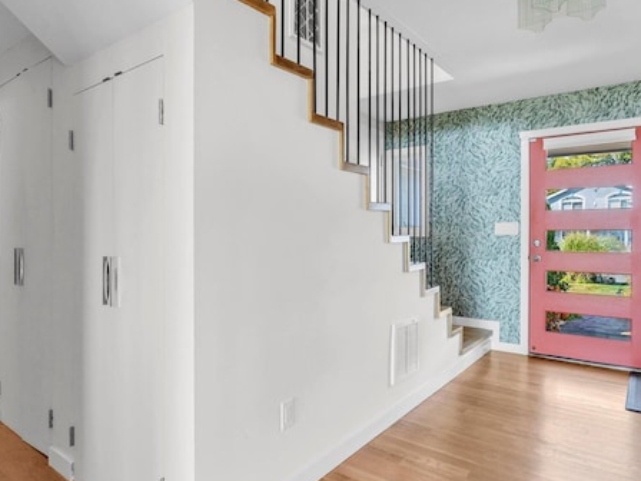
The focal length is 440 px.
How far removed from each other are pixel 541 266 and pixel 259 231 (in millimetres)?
3423

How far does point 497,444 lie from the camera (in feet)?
8.17

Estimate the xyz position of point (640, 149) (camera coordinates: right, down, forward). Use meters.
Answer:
(2.68, -0.76, 3.83)

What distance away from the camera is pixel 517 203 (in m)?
4.36

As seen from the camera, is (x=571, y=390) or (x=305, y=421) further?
(x=571, y=390)

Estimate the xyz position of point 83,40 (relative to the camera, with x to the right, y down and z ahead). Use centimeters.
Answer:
(-102, -86, 189)

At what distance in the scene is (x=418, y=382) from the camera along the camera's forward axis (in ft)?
10.0

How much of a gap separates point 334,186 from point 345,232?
0.83 ft

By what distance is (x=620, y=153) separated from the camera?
12.9 feet

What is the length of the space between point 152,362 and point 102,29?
1.35 m

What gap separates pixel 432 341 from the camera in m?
3.27

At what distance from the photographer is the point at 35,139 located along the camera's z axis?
7.73ft

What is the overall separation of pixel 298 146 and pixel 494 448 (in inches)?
76.9

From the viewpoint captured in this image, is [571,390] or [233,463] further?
[571,390]

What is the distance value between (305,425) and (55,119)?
1938 millimetres

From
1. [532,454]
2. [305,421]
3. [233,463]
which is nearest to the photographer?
[233,463]

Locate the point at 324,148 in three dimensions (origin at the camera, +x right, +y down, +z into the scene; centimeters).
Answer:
(1, -44, 214)

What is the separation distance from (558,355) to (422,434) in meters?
2.28

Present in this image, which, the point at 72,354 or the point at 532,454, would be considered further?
the point at 532,454

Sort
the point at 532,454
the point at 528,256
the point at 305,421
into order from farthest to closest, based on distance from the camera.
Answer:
1. the point at 528,256
2. the point at 532,454
3. the point at 305,421

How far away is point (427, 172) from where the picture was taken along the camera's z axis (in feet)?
15.9

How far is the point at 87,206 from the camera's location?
1950mm

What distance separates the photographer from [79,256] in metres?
1.99
